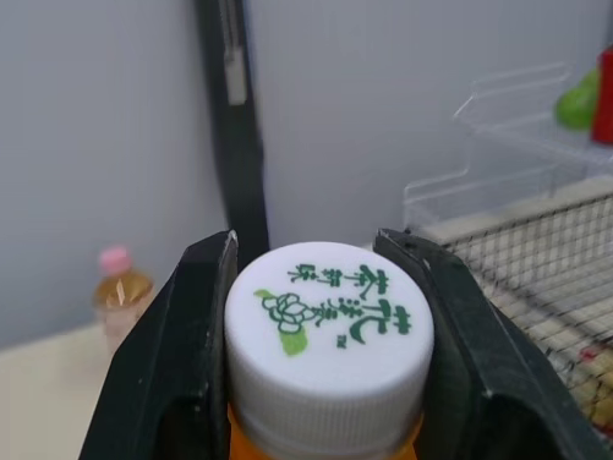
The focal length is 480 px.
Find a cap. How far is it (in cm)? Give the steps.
Location: (329, 332)
Edges: (228, 357), (430, 357)
Size in the image = 430 - 228 = 202 px
Physical size ≈ 2.8 cm
Distance from the camera = focal length * physical size / size in the image = 480 * 2.8 / 202 = 6.7 cm
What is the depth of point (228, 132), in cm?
65.2
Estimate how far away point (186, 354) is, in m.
0.062
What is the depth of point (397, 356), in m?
0.064
